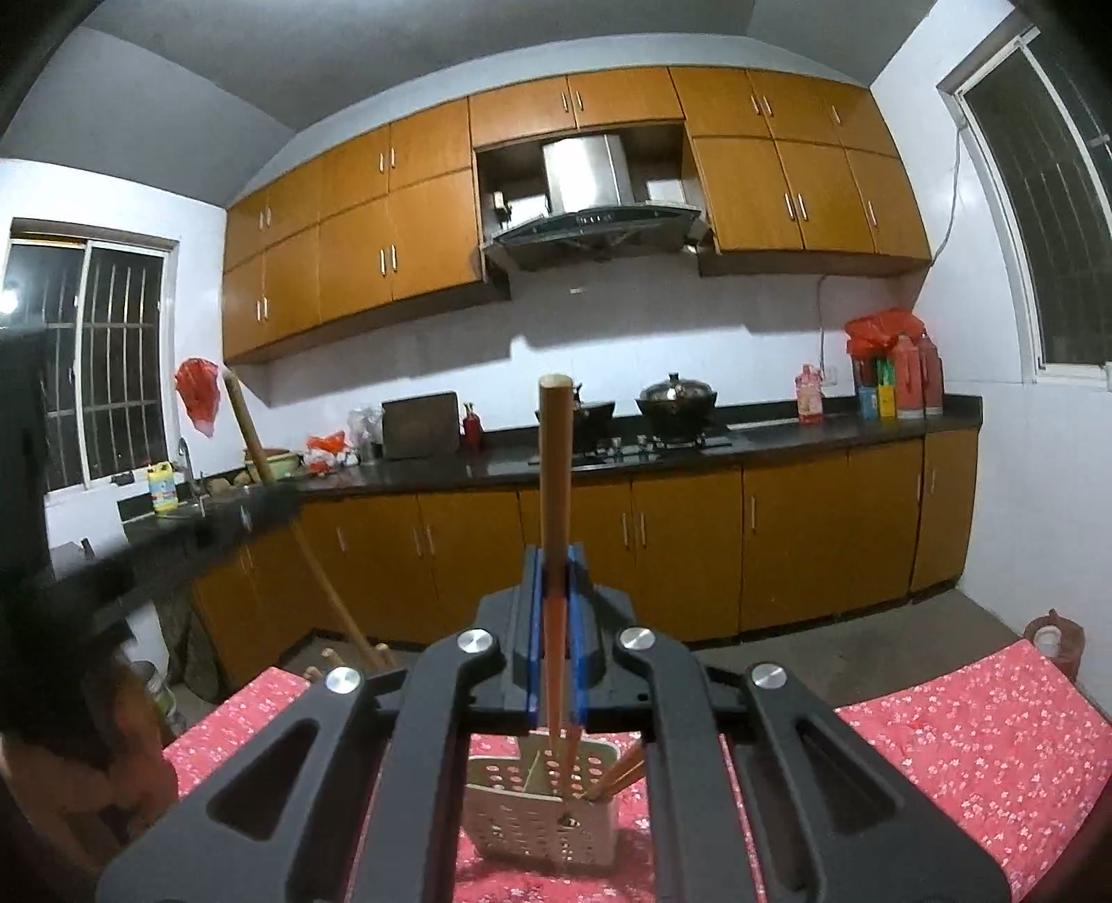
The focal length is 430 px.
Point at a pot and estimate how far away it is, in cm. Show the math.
Position in the image: (677, 406)
Opposite edges: (649, 426), (712, 389)
Size in pixels = sqrt((712 - 649)^2 + (426 - 389)^2) = 73 px
Actual size: about 27.7 cm
Depth = focal length * actual size / size in pixels = 430 * 27.7 / 73 = 163.2 cm
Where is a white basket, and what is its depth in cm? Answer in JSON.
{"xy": [515, 810], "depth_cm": 22.0}
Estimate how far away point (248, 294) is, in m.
1.74
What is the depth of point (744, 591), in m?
1.37
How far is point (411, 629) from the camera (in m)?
1.60
